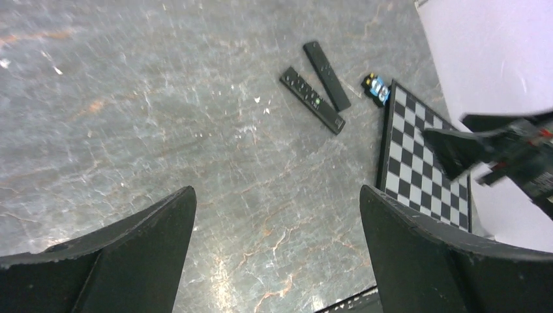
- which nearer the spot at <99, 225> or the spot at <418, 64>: spot at <99, 225>
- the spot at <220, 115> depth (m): 0.432
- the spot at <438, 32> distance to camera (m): 0.830
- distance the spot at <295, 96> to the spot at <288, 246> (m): 0.261
